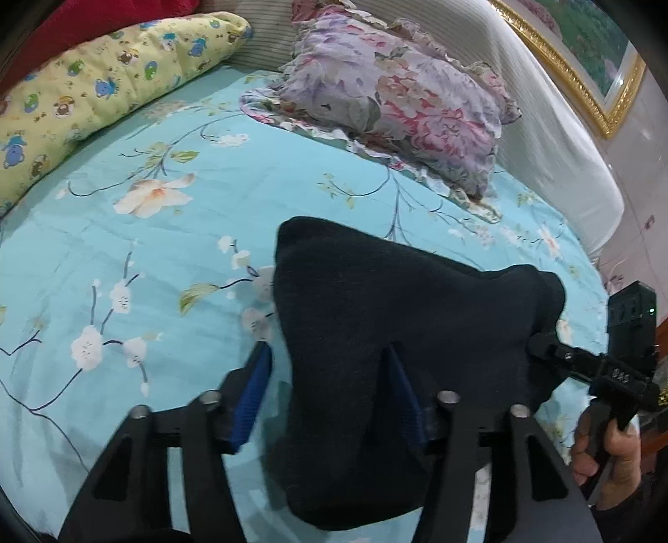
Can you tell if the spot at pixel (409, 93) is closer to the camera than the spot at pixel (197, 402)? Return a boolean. False
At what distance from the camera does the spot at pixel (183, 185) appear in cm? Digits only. 19.0
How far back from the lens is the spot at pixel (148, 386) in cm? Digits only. 10.8
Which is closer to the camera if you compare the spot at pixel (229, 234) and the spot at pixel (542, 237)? spot at pixel (229, 234)
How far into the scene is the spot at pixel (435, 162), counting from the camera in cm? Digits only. 33.9
